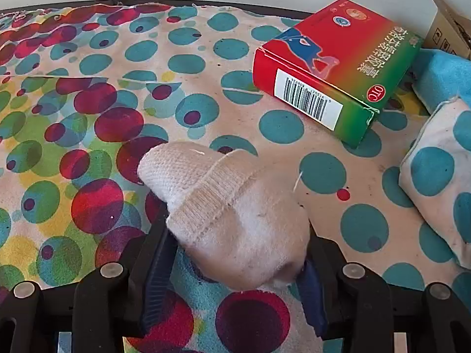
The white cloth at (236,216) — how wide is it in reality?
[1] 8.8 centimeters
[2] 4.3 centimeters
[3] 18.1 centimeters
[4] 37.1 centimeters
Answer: [2]
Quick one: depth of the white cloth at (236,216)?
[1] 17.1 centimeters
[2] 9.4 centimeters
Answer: [2]
